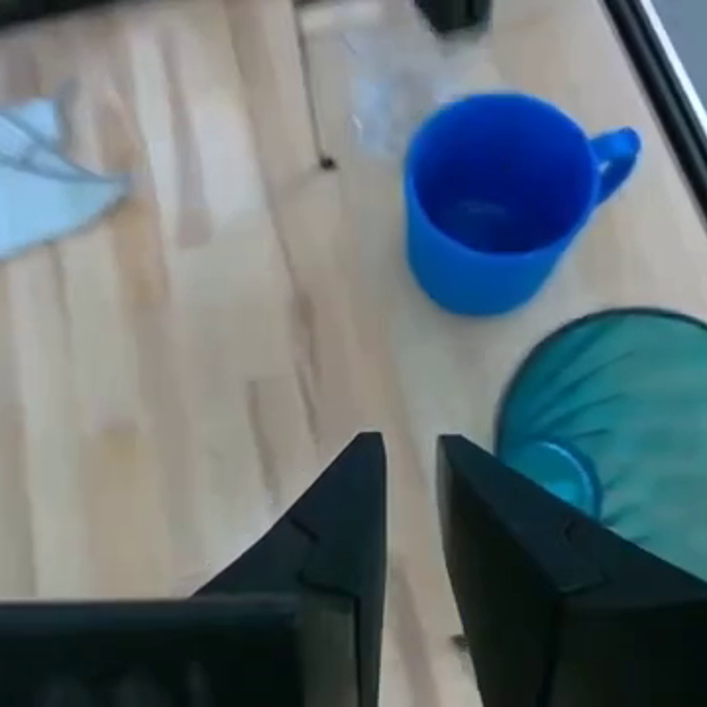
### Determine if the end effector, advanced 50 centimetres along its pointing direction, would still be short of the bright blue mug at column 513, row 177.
No.

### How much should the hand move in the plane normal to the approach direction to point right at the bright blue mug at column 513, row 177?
6.6 centimetres to the right, then 2.5 centimetres up.

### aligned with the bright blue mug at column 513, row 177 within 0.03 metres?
No.

